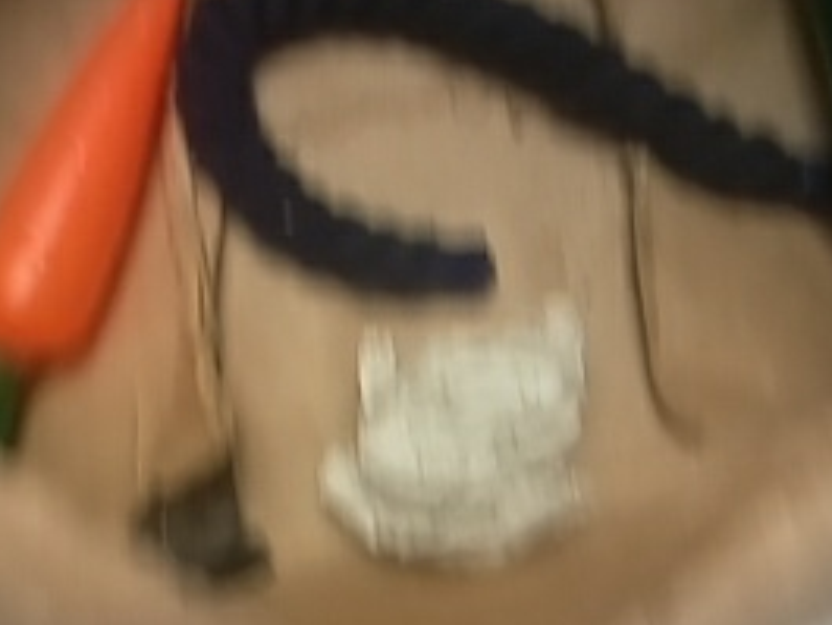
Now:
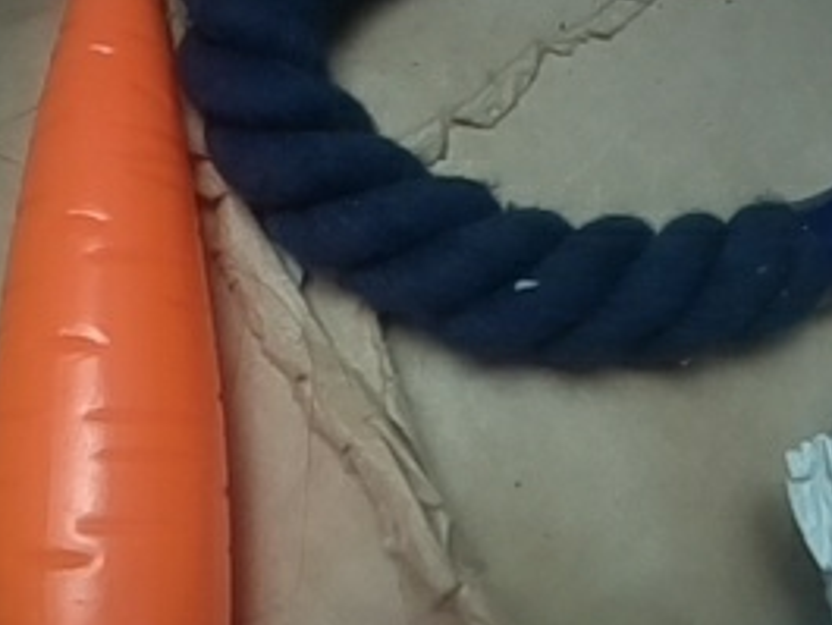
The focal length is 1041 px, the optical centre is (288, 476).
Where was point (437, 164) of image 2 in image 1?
[289, 140]
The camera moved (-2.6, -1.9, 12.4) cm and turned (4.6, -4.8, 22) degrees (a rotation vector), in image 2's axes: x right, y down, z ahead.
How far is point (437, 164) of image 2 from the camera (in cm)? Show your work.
Same point in image 1: (289, 140)
Lens distortion: small
Without the rotation = (289, 140) rotated by (-4.6, 4.8, -22) degrees = (266, 236)
Parallax in x = 266 - 437 = -171 px
Pixels from centre = 266 - 288 = -22 px
Depth = (focal length * move right - pixels from centre * move ahead) / parallax = (1041 * (-2.6) - (-22) * 12.4) / (-171) = (-2706.6 - (-272.8)) / (-171) = -2433.8 / (-171) = 14.2 cm
